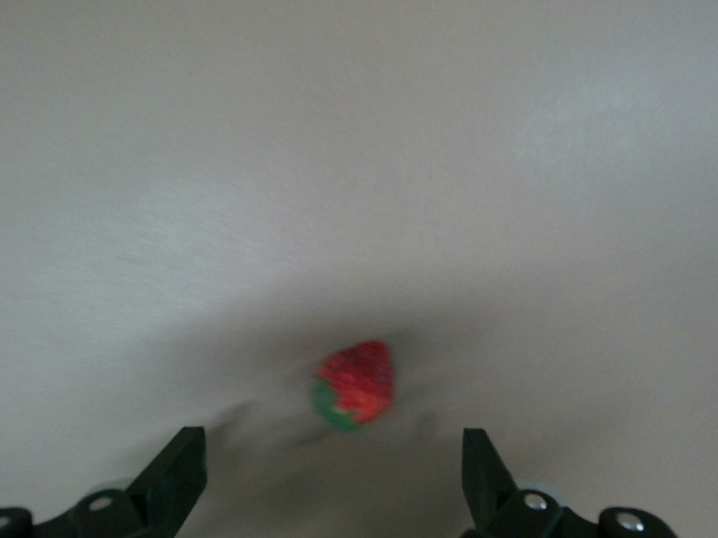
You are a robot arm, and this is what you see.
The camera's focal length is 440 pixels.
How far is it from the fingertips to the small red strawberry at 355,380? roughly 0.02m
